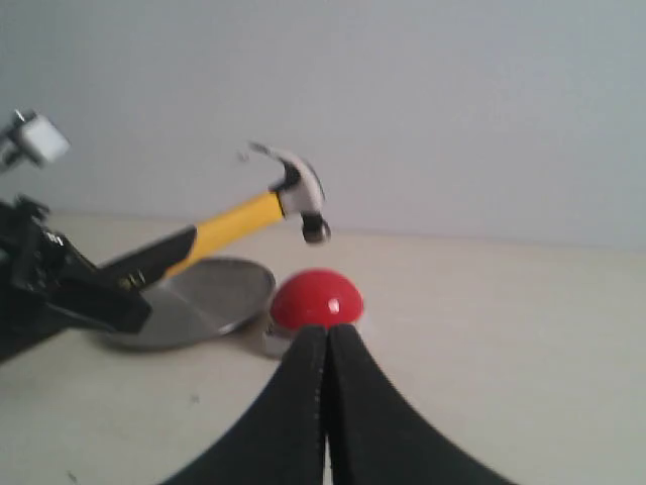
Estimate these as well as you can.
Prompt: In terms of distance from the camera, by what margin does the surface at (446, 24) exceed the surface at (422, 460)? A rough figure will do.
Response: approx. 54 cm

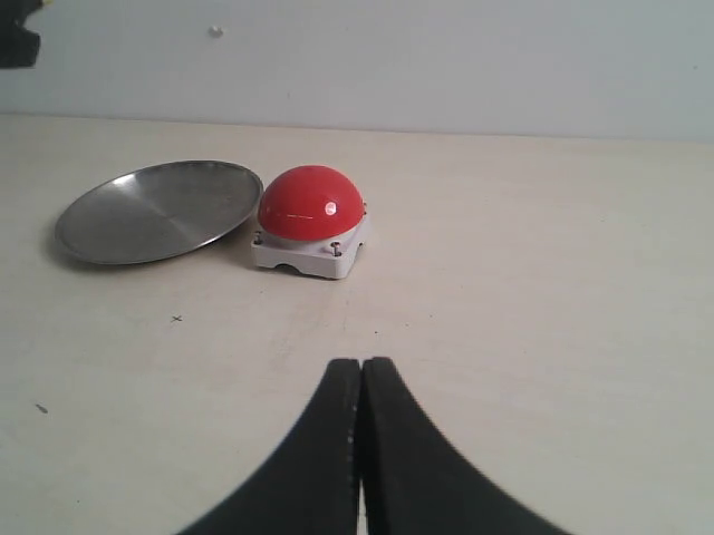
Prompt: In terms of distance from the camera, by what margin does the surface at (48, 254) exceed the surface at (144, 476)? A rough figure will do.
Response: approx. 21 cm

